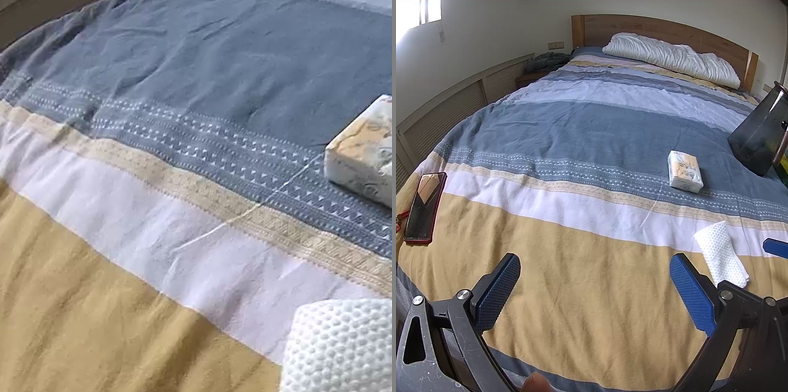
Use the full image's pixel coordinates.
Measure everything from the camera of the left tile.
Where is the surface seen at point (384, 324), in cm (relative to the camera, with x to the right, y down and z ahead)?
(7.2, 4.8, 15.1)

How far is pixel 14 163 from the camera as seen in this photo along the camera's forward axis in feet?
1.15

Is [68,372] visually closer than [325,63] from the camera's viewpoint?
Yes

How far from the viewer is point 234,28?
411 millimetres

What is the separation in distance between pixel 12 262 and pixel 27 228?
2.8 cm

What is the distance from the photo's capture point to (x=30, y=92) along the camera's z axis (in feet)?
1.41

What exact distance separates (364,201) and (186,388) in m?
0.14

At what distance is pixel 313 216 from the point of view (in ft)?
0.74

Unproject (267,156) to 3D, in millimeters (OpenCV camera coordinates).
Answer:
(43, -25, 268)

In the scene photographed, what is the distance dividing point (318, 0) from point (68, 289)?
0.41m

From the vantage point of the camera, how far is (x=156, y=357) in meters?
0.19

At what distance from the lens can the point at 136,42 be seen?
439 mm

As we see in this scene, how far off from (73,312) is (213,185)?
4.27 inches

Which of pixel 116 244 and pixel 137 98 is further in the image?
pixel 137 98

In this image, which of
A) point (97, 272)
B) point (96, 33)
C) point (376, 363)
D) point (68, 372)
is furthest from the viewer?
point (96, 33)

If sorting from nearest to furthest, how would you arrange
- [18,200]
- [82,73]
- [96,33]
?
[18,200], [82,73], [96,33]

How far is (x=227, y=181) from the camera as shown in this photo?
262mm

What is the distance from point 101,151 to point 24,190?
0.217 feet

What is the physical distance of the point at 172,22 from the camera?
46.8 centimetres

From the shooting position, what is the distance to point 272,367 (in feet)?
0.58

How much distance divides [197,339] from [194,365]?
0.01 m

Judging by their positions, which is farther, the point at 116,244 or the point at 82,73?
the point at 82,73

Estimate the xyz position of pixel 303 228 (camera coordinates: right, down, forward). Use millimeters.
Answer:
(56, 17, 224)
